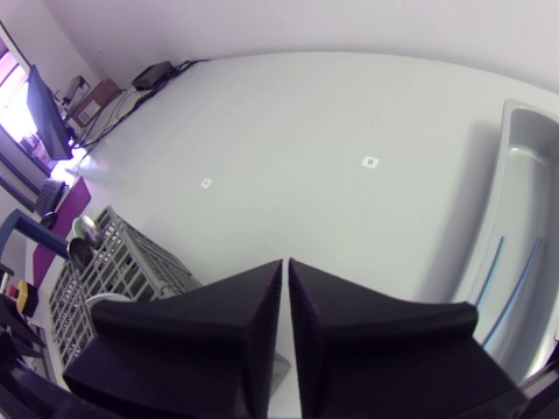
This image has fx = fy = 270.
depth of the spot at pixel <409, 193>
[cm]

It's about 24.7cm away.

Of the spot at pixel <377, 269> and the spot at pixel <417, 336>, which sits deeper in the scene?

The spot at pixel <377, 269> lies farther out.

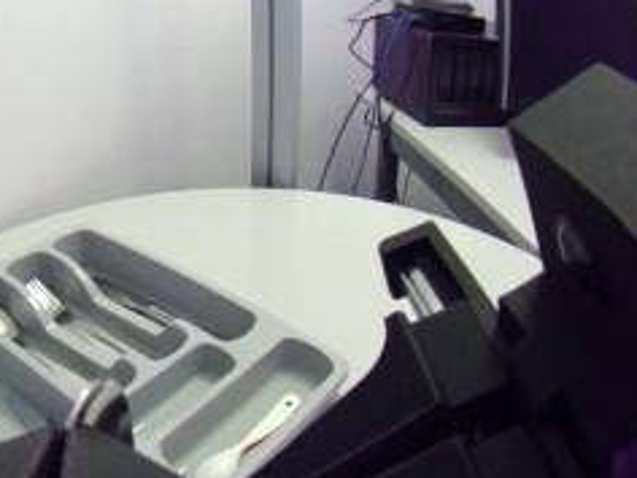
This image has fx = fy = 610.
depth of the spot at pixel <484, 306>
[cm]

It's about 14.9cm away.

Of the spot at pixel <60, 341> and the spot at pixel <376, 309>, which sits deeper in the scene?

The spot at pixel <376, 309> lies farther out.

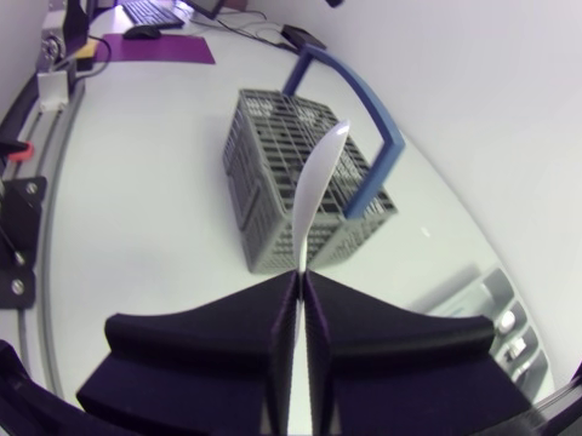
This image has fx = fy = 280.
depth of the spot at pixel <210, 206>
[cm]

It's about 35.7cm away.

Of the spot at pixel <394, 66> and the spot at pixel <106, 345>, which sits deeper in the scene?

The spot at pixel <394, 66> lies farther out.

